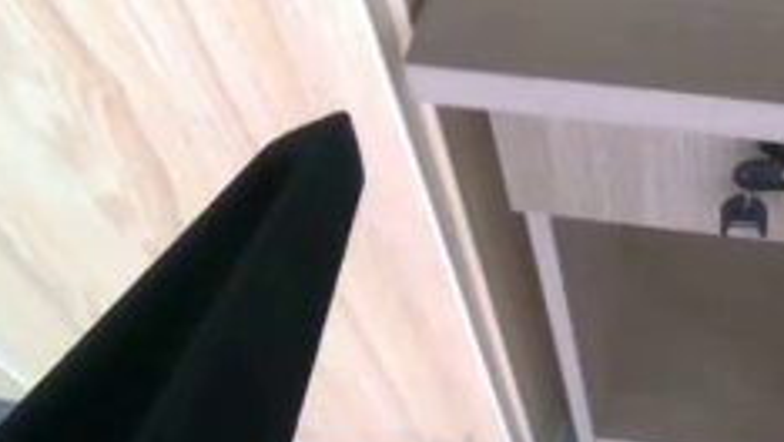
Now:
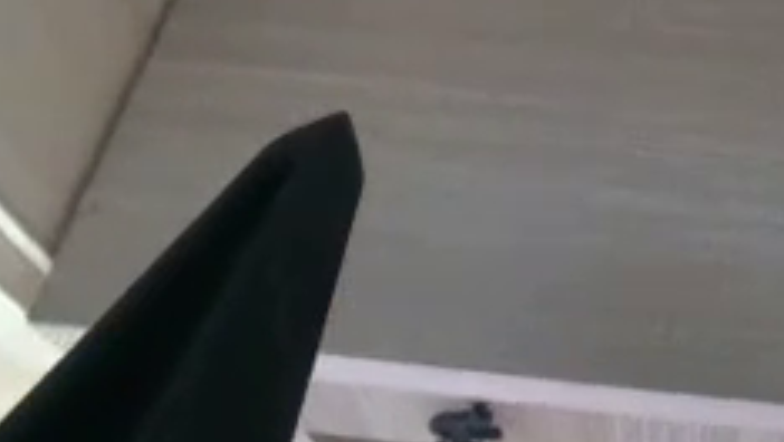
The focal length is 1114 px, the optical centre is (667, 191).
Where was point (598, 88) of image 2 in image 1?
out of view
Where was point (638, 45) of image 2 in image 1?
out of view
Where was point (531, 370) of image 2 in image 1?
out of view
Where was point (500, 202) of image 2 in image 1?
out of view
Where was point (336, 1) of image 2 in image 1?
out of view
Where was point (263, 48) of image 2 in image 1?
out of view
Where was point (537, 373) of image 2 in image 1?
out of view
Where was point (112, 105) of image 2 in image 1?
out of view
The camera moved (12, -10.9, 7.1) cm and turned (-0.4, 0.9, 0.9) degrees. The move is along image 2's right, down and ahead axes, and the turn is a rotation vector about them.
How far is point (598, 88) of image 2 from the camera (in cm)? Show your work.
Match in image 1: out of view, so can't triangulate
Depth ≈ 49.2 cm
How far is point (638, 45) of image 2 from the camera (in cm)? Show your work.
Match in image 1: out of view, so can't triangulate
Depth ≈ 50.5 cm
